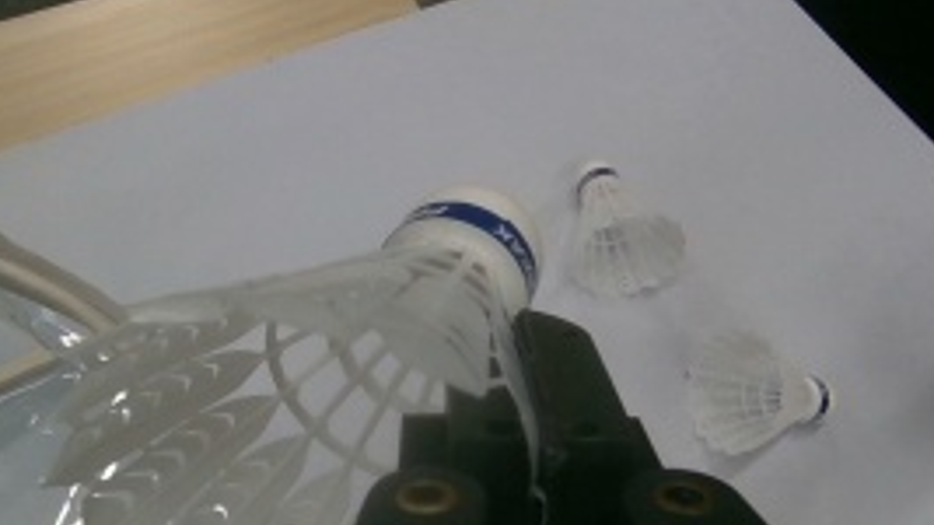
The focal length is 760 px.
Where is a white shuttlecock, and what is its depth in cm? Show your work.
Position in the image: (753, 393)
Edges: (693, 413), (794, 366)
Size in the image = sqrt((794 - 693)^2 + (413 - 366)^2) = 111 px
True size ≈ 5.9 cm
Depth = focal length * true size / size in the image = 760 * 5.9 / 111 = 40.4 cm
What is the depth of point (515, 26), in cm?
50.7
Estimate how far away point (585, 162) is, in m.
0.471
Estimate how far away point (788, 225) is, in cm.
48.9
